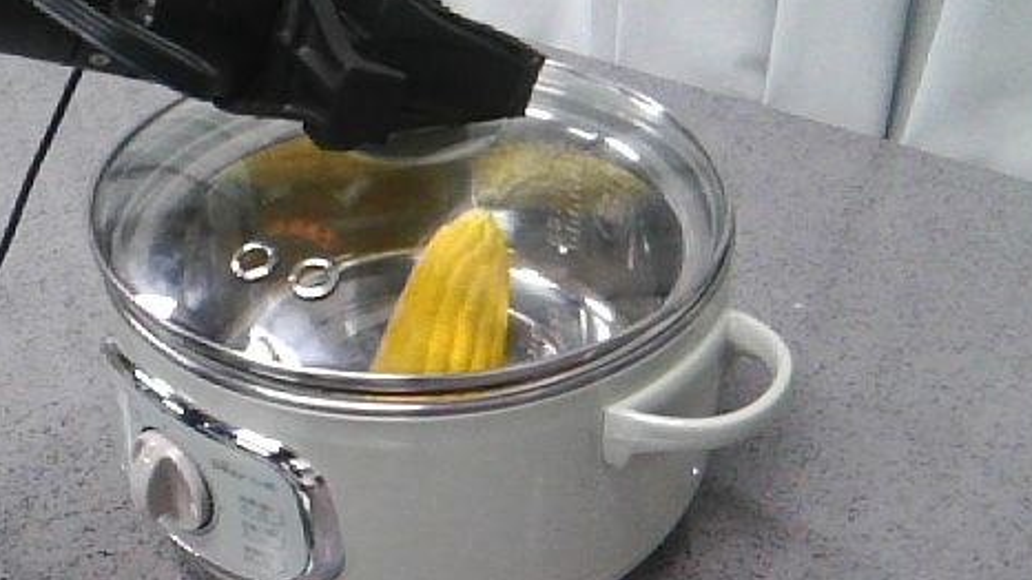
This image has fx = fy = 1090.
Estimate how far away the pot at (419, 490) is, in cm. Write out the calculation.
Physical size: about 22.5 cm
Opposite edges: (117, 395), (757, 318)
Size in the image = sqrt((757 - 117)^2 + (395 - 318)^2) = 645 px
Distance from the camera = focal length * physical size / size in the image = 1090 * 22.5 / 645 = 38.0 cm
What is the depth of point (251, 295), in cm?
47.5
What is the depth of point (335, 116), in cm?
31.9
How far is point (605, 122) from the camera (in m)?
0.46
